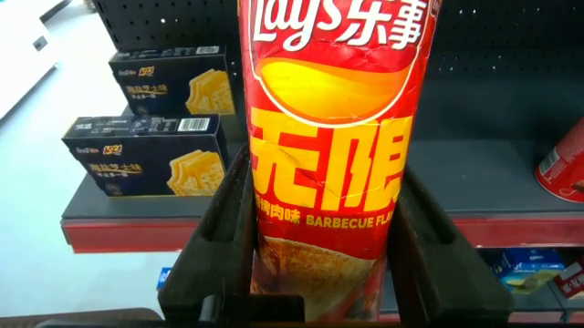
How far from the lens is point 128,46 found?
20.06 inches

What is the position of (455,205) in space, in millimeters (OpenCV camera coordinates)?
(198, 47, 361)

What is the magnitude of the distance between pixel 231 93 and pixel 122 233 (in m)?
0.243

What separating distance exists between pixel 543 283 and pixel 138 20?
926 mm

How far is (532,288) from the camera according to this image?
639 mm

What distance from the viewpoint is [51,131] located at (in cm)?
166.6

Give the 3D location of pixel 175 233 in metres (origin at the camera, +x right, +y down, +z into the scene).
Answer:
(-0.143, 0.082, 0.362)

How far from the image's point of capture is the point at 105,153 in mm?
316

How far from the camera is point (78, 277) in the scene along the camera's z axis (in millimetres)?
1177

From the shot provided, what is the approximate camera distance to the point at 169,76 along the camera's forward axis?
42.0 cm

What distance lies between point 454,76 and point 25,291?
160.9 centimetres

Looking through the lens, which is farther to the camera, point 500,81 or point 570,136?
point 500,81

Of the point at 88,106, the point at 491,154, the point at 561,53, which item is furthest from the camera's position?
the point at 88,106

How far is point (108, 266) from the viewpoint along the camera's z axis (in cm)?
119.7

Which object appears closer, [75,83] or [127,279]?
[127,279]

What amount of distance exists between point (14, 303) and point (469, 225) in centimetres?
156.1

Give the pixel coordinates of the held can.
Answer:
(333,108)

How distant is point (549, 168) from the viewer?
0.367 metres
